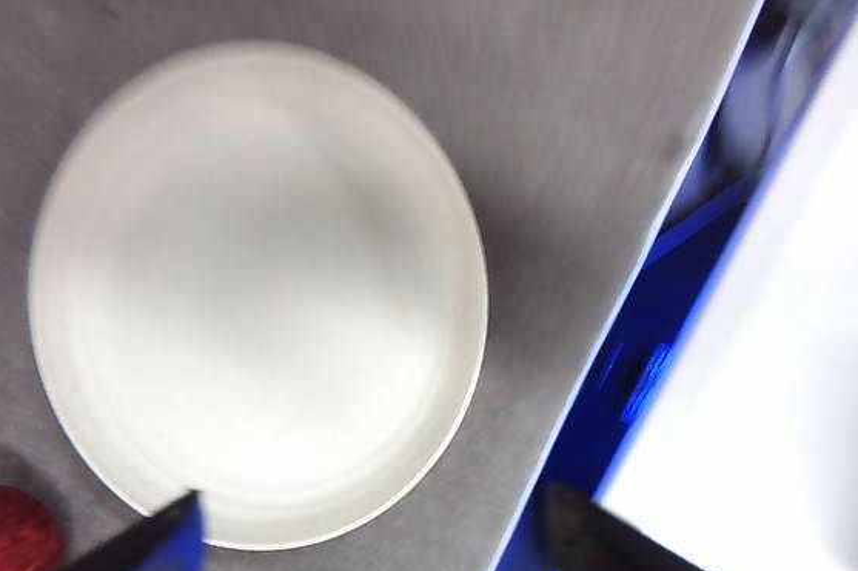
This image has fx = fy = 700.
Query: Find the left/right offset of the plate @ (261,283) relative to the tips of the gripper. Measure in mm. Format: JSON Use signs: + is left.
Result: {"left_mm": 51}
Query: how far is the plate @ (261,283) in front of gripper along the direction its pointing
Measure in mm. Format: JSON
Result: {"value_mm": 193}
